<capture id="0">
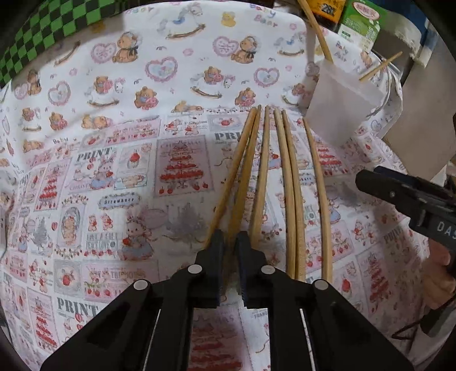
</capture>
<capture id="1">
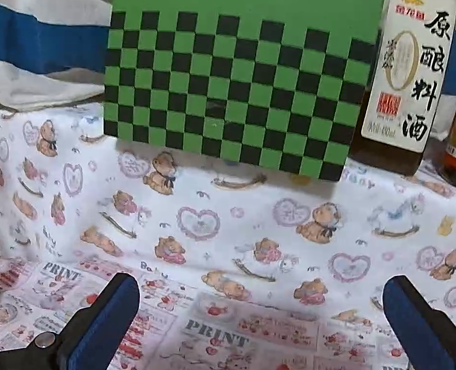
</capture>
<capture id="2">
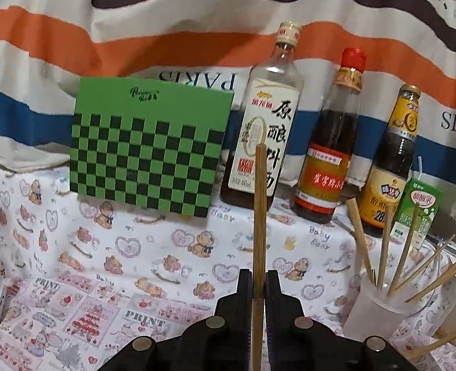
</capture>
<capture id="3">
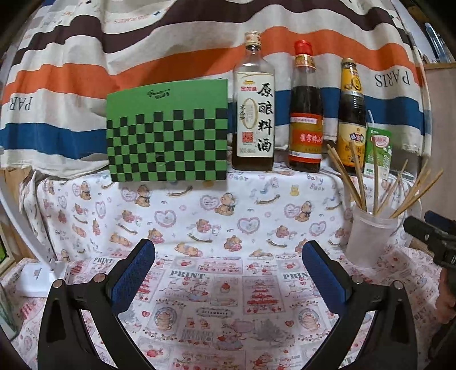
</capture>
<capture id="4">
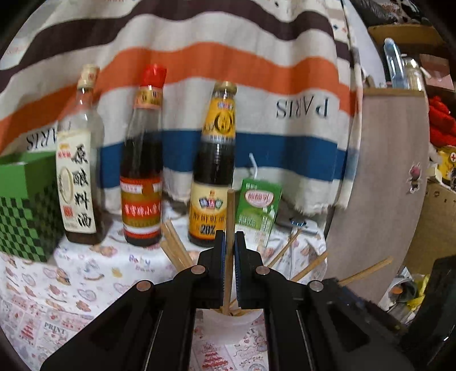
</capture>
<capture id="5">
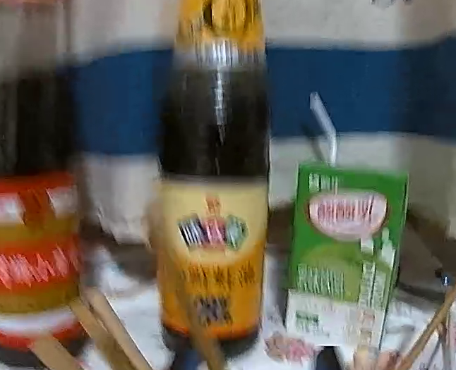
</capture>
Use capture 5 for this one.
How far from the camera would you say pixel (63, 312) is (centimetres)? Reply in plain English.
Close to 20.7 centimeters.
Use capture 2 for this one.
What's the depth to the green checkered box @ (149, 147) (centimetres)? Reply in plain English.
That's 22.5 centimeters.
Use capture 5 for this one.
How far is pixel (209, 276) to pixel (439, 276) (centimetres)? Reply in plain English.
~20.5 centimeters
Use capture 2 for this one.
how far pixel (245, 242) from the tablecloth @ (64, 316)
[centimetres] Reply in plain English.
About 25.7 centimeters, straight-line.
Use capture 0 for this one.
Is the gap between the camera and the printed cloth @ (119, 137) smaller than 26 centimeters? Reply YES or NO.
YES.
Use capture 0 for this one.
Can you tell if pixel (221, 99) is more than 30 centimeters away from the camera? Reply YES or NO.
NO.
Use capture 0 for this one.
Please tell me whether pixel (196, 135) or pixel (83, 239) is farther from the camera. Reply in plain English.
Pixel (196, 135) is further.
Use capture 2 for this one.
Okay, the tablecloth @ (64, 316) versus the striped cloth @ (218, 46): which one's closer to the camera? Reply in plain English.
The tablecloth, by the look of it.
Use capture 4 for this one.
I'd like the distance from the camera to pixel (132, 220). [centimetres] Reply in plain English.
21.2 centimeters or so.
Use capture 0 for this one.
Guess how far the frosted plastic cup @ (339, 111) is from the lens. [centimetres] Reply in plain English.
The depth is 16.8 centimeters.
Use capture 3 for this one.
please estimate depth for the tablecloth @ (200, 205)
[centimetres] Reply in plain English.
Close to 25.8 centimeters.
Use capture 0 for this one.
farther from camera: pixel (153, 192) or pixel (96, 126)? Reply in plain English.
The farther one is pixel (96, 126).
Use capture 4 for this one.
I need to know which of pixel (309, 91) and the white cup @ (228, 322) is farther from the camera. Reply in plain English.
The more distant is pixel (309, 91).
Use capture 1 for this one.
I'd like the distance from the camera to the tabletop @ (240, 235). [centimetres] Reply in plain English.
24.1 centimeters, roughly.
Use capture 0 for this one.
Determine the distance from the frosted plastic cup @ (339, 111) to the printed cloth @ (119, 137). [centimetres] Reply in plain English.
Around 26.9 centimeters.
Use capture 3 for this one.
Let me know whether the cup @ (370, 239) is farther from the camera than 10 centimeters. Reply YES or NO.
YES.
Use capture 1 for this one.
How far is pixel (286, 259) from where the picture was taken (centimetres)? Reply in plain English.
Pixel (286, 259) sits about 24.2 centimeters away.
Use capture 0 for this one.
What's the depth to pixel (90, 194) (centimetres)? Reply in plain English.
It's roughly 13.4 centimeters from the lens.
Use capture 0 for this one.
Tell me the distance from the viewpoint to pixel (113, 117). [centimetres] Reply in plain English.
The camera is 17.7 centimeters from pixel (113, 117).
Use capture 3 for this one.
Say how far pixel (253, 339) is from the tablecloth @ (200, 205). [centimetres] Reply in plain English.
About 19.7 centimeters.
